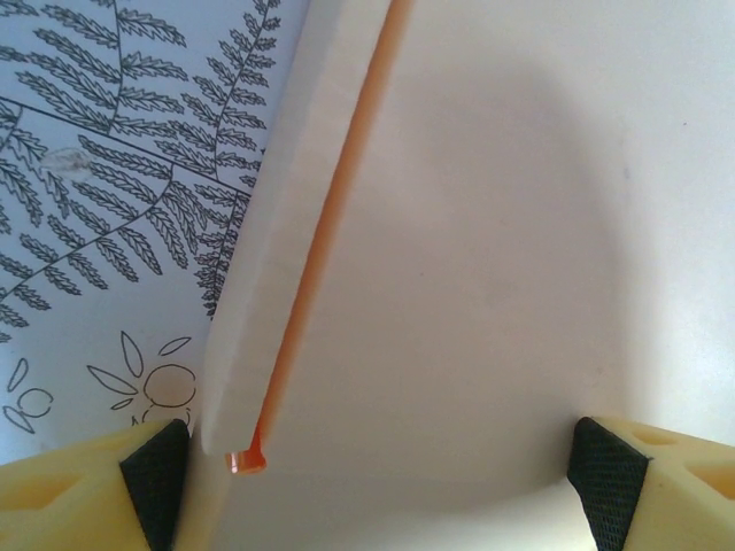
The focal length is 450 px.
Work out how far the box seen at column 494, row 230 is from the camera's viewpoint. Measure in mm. ~97 mm.
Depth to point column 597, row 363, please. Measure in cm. ~11 cm.
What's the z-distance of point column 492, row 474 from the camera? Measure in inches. ~4 in.
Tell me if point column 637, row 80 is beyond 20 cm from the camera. No.
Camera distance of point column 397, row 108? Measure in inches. ~3 in.
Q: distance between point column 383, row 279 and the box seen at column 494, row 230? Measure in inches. ~1 in.
